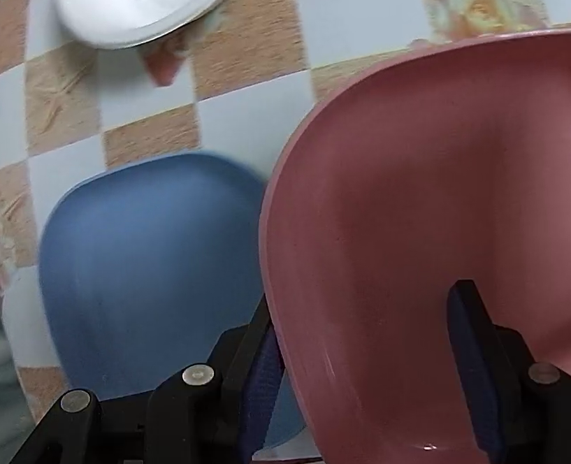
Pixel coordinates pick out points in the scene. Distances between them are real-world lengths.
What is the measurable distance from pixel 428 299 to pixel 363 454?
5.4 centimetres

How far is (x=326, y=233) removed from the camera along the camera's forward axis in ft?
0.376

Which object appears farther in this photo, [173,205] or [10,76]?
[10,76]

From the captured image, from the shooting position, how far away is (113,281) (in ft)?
0.717

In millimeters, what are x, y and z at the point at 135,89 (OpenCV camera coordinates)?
(-86, -75, 221)

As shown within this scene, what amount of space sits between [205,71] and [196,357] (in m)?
0.144

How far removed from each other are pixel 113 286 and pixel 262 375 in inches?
6.15

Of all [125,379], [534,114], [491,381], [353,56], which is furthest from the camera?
[125,379]

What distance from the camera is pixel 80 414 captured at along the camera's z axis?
2.81 inches

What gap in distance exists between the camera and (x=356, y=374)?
12.5 cm

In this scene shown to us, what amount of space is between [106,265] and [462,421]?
184mm

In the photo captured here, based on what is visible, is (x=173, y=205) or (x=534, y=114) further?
(x=173, y=205)

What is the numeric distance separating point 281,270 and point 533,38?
85 mm

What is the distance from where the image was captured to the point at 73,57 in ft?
0.751

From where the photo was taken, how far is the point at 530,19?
0.169m

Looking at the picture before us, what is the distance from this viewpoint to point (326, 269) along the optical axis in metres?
0.116

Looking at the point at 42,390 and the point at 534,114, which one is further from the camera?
the point at 42,390

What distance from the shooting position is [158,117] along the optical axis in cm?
21.8

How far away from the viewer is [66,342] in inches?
8.58

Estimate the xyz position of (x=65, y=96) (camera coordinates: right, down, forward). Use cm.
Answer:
(-13.9, -7.6, 23.1)

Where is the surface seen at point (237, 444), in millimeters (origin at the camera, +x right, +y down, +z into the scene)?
(-10, 39, 72)

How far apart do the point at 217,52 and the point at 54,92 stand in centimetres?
11.4

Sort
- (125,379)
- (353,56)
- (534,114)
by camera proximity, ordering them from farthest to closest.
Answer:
(125,379) > (353,56) > (534,114)
